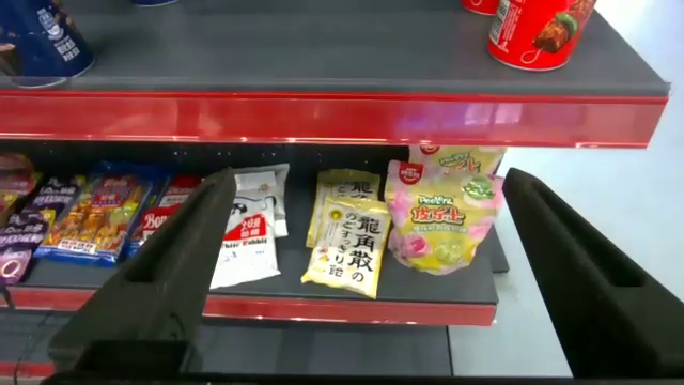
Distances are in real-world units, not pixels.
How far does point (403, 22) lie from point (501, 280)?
0.997 m

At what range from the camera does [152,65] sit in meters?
0.306

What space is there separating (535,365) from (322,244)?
76.4cm

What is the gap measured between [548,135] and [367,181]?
1.582 feet

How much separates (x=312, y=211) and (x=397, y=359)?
48.5cm

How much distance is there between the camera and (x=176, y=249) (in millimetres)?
89

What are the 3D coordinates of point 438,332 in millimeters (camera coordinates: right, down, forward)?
(261, 371, 946)

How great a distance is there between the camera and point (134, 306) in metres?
0.072

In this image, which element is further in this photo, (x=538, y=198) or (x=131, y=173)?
(x=131, y=173)

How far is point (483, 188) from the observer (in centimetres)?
50.8

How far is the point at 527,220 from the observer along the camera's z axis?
0.367ft

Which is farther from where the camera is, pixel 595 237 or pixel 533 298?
pixel 533 298

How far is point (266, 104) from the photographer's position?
27.2cm

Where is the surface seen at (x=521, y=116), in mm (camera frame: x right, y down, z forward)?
(139, -61, 272)

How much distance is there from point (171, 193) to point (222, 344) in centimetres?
46.0

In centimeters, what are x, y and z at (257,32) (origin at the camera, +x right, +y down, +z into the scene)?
(-8.3, -15.9, 34.3)

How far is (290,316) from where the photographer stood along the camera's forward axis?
622 millimetres

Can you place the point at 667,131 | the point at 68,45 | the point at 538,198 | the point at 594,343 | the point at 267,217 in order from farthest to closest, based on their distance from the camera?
the point at 667,131 > the point at 267,217 > the point at 68,45 > the point at 538,198 > the point at 594,343

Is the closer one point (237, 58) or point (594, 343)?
point (594, 343)

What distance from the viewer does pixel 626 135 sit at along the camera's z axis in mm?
275

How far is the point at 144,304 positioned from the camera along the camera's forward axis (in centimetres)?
7.3

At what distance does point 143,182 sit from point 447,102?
68.8cm

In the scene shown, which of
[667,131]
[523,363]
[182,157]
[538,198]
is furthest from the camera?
[667,131]
